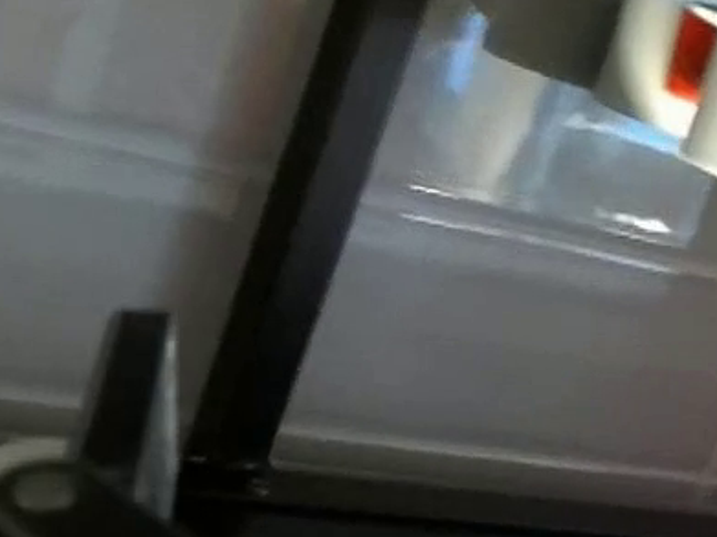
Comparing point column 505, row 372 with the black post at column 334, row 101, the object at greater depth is point column 505, row 372.
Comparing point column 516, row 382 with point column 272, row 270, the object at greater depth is point column 516, row 382.
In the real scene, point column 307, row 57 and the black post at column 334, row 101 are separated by 0.02m, point to point.
